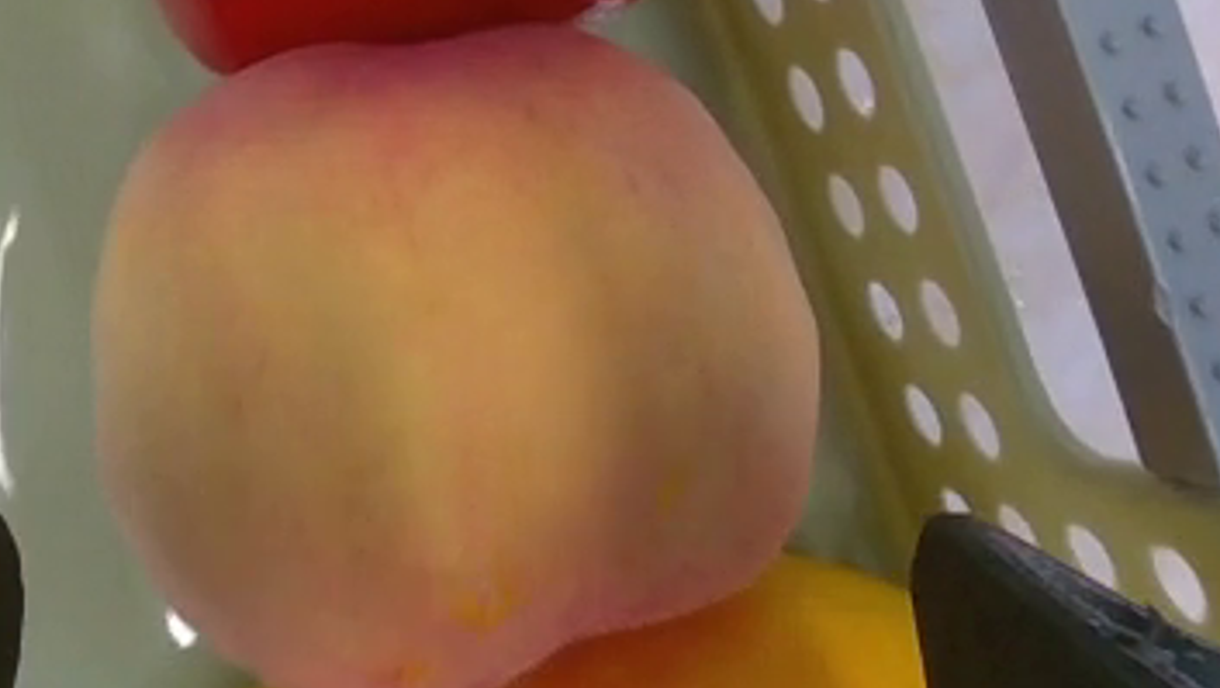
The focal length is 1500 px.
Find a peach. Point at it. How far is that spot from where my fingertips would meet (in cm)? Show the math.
Where the fingertips would meet: at (465, 545), depth ≈ 14.9 cm
Peach: at (457, 337), depth ≈ 13.9 cm
Ahead = object depth - fingertip depth = 13.9 - 14.9 = -1.0 cm
Right of the fingertips ≈ 0.0 cm
Down from the fingertips ≈ -2.1 cm
Total distance = √(ahead² + right² + down²) = √((-1.0)² + 0.0² + (-2.1)²) = 2.3 cm
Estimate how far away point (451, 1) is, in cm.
15.2
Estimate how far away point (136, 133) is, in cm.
20.5
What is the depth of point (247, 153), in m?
0.147
